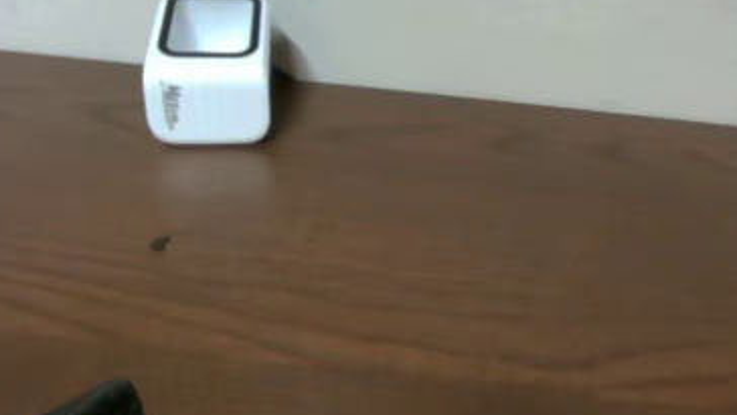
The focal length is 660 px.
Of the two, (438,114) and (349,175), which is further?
(438,114)

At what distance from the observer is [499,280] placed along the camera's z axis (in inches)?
15.20

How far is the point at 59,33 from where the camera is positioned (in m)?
0.644

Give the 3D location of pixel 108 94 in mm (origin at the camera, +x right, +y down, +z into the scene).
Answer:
(-217, -97, 591)

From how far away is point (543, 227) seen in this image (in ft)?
1.415

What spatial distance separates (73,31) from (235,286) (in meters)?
0.383

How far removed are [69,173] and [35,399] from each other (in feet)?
0.672

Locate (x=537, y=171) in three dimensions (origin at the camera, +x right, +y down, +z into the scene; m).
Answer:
(0.132, -0.028, 0.495)

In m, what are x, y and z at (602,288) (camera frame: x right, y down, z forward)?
(0.140, 0.049, 0.379)

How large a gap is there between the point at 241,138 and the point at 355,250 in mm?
148

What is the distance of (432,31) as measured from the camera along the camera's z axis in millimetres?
570

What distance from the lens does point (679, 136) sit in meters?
0.553

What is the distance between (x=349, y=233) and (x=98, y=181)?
7.06 inches

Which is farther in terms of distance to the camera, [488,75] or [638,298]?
[488,75]

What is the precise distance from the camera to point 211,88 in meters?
0.480

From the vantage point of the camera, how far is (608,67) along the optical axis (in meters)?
0.556

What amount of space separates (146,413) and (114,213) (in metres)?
0.170

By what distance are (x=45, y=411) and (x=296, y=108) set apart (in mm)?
330

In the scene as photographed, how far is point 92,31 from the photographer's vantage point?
636 millimetres

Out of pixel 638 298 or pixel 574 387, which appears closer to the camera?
pixel 574 387

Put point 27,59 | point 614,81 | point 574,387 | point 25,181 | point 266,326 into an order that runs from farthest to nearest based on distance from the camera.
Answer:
point 27,59 → point 614,81 → point 25,181 → point 266,326 → point 574,387

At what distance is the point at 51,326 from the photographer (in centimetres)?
35.5

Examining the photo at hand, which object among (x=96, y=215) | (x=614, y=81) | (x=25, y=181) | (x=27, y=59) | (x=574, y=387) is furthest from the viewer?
(x=27, y=59)
